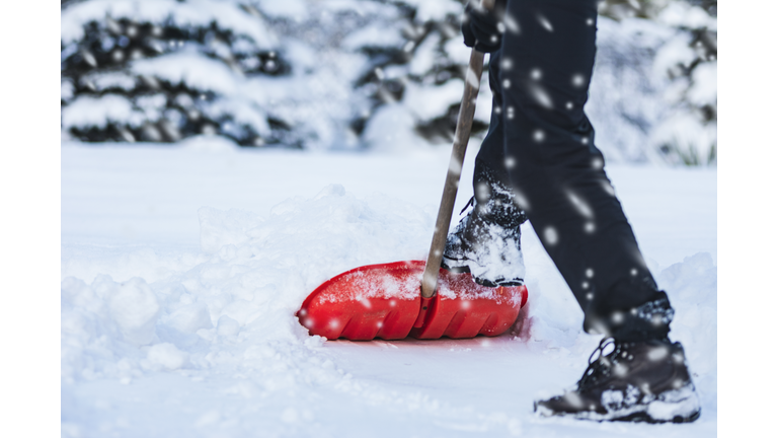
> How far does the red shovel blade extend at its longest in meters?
0.50 m
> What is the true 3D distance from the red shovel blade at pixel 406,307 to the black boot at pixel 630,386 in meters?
0.58 m
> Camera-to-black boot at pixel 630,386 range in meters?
1.49 m
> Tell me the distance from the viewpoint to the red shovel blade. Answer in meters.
1.92 m
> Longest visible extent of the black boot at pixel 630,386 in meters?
0.28 m
